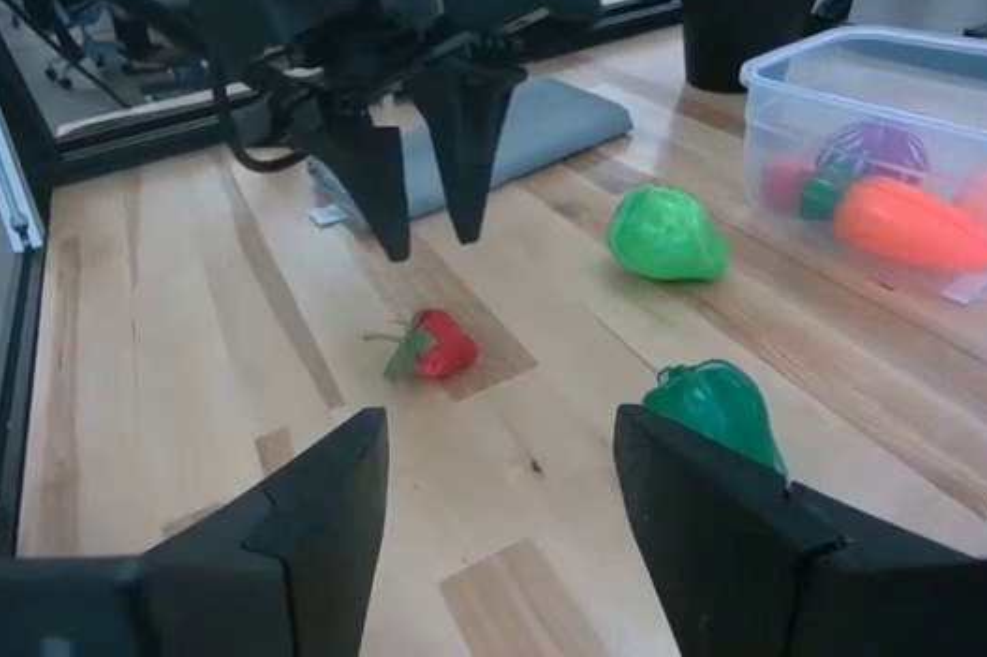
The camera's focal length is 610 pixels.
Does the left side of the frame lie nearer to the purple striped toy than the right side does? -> No.
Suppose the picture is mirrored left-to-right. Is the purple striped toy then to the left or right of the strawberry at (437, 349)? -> Left.
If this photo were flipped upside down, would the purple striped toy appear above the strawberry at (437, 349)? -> No.
